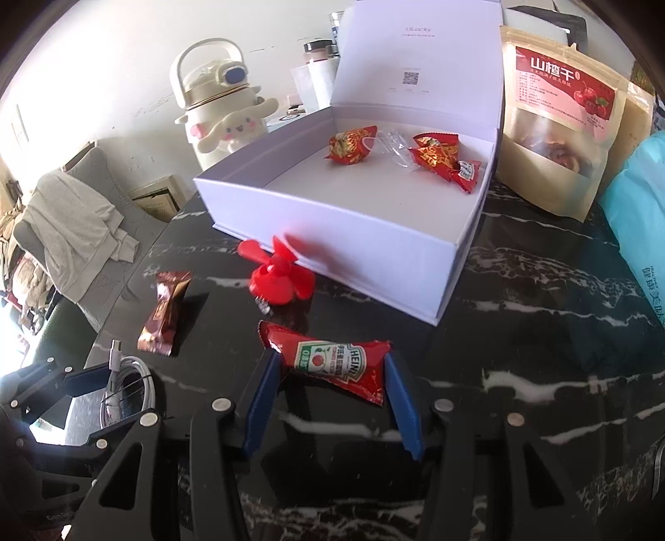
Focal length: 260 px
Estimate how far from the lens the surface at (406, 157) is. Answer in metres. Roughly is fine. Format: JSON Answer: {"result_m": 0.23}
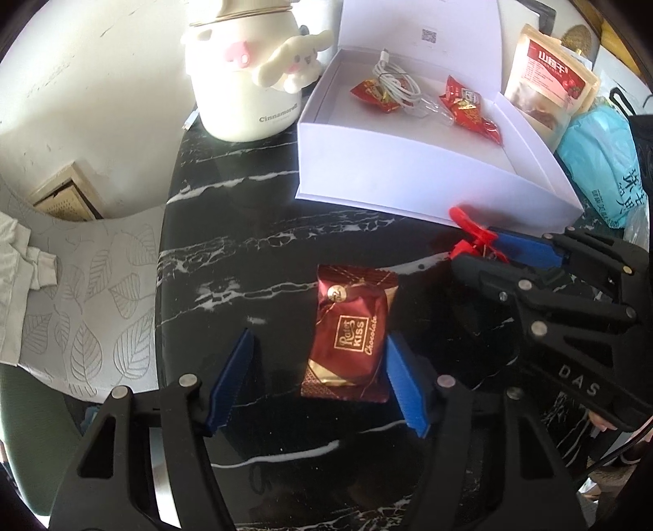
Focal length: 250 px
Estimate how far from the lens the surface at (145, 359) is. Answer in metres. Roughly is fine. Format: JSON Answer: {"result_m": 0.36}
